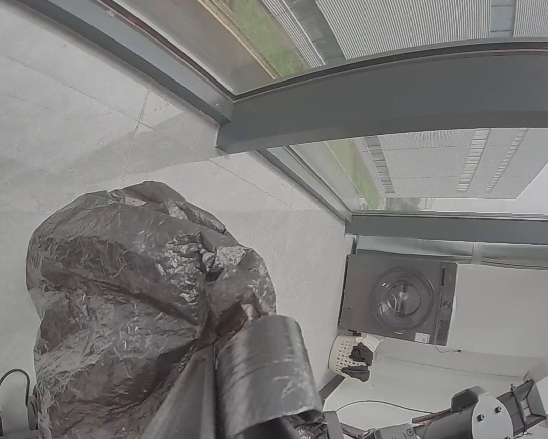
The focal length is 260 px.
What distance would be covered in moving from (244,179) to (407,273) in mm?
1485

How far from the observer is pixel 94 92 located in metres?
0.41

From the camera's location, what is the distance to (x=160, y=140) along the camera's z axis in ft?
1.83

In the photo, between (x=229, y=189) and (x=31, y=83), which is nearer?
(x=31, y=83)

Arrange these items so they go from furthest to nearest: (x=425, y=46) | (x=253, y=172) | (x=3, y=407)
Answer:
(x=253, y=172)
(x=425, y=46)
(x=3, y=407)

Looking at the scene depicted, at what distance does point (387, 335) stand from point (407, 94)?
1.77 m

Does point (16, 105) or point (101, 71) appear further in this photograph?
point (101, 71)

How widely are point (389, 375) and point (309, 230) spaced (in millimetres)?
1625

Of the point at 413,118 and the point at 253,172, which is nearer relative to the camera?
the point at 413,118

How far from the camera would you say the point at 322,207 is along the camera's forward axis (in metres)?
1.45

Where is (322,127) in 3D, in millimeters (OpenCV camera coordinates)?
(113, -201, 573)

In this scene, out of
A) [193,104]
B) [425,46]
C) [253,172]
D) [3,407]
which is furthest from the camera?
[253,172]

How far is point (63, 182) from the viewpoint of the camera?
1.245 ft

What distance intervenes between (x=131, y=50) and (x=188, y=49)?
16.1 centimetres

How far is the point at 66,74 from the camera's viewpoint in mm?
356

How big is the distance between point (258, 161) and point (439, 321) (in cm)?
164.8

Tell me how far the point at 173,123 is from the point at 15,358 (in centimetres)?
62.3

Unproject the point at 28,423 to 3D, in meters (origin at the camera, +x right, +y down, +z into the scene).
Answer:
(-0.468, 0.431, 0.294)

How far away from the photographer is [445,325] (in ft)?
5.24

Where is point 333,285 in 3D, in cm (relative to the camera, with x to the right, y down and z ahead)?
(40.4, 43.9, 175.0)

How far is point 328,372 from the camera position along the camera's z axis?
1946 mm

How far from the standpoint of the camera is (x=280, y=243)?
1.08 meters

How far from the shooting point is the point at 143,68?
0.49 m
